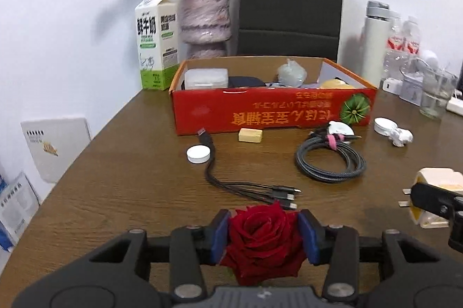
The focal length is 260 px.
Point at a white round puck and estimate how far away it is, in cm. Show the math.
Pixel: (198, 154)
Opposite edges: (186, 154), (209, 154)
Apparent size = 209 - 186 = 23 px
Physical size ~ 2.9 cm
Depth = focal length * physical size / apparent size = 260 * 2.9 / 23 = 32.8 cm
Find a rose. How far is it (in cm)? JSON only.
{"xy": [265, 247], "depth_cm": 12.9}
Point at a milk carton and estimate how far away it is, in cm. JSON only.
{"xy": [155, 13], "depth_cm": 45.3}
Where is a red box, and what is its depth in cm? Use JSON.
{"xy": [219, 109], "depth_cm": 35.9}
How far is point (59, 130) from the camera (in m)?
0.789
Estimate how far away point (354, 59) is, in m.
0.723
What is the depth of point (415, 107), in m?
0.548
